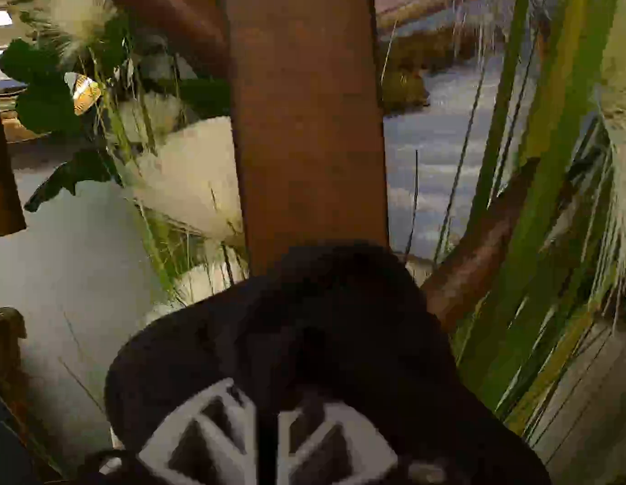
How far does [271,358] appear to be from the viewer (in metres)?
0.105

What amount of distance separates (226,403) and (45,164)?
145.5cm

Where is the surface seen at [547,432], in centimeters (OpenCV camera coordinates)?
(35.8, 28.3, 64.4)

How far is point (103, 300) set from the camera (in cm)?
145.7

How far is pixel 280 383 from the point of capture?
0.332 ft

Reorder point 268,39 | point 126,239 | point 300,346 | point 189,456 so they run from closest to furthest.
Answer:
point 189,456 → point 300,346 → point 268,39 → point 126,239

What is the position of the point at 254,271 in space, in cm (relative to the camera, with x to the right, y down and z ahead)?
(-2.2, 1.1, 17.3)

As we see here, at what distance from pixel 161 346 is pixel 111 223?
1.452m

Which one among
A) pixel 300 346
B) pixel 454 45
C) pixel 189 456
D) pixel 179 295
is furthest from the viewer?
pixel 454 45

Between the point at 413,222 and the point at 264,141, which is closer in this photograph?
the point at 264,141

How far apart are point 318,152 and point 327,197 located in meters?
0.018

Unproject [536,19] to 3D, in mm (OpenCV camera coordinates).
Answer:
(285, -280, 542)

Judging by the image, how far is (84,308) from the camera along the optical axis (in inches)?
56.21

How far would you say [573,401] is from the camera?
0.606m

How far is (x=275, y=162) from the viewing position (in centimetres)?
16.7

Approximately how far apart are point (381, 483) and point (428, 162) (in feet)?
2.521

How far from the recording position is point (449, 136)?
738mm

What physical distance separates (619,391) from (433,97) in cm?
51.8

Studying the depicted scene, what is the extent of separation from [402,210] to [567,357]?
0.443 m

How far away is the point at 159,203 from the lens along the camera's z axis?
0.971ft

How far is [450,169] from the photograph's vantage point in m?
0.752

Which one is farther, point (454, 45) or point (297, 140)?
point (454, 45)

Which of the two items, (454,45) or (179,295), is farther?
(454,45)
